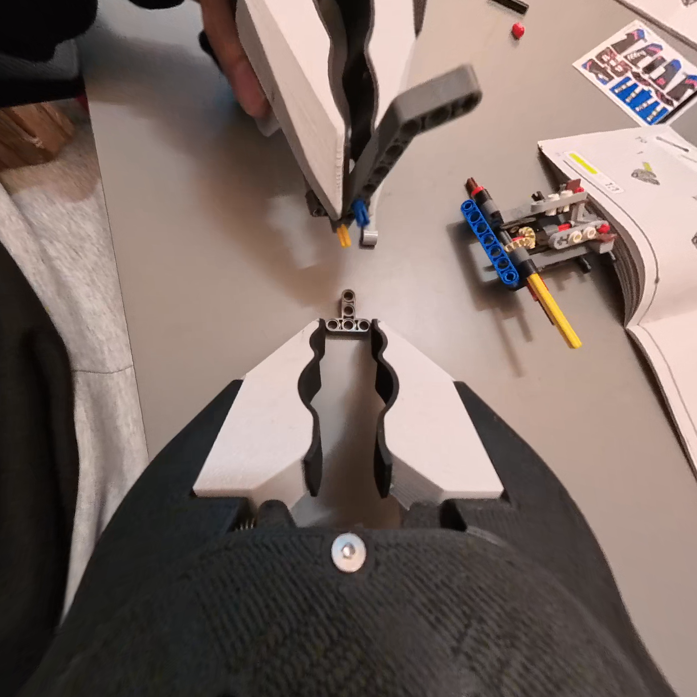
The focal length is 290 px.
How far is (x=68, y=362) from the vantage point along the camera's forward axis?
0.570 ft

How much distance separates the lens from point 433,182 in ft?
0.601

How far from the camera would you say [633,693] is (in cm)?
3.8

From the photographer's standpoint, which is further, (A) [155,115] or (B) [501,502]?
(A) [155,115]

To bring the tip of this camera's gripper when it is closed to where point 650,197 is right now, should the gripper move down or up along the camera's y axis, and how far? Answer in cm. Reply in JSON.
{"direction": "up", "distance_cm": 7.3}

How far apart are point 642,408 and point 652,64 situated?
26.6cm

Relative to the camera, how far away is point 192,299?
15.4 centimetres

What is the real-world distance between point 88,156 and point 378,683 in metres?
0.339

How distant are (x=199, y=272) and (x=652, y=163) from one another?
0.284m

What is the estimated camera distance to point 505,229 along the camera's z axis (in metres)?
0.168

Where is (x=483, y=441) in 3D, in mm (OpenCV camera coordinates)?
(34, 23, 74)

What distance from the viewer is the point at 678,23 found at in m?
0.232

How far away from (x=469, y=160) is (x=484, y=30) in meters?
0.120

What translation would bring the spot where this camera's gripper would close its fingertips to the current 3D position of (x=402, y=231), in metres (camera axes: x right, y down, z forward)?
(0.032, -0.055, 0.021)

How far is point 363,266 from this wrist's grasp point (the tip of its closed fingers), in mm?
36

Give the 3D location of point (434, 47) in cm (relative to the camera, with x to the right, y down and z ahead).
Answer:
(6.1, -21.5, 20.9)

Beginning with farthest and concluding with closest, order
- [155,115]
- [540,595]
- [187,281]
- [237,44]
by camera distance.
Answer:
[155,115] → [187,281] → [237,44] → [540,595]

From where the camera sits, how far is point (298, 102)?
9.3 centimetres

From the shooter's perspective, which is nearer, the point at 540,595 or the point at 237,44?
the point at 540,595

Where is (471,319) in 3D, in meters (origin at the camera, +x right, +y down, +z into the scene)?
(0.069, -0.016, 0.164)

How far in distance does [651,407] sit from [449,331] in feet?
0.388

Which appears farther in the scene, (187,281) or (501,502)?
(187,281)

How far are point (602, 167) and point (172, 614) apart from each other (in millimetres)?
277

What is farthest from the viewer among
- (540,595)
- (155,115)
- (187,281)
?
(155,115)

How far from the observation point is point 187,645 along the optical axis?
0.132 ft

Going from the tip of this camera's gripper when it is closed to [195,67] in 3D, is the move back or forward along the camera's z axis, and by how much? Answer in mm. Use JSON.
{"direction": "forward", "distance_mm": 34}

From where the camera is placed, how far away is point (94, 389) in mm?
186
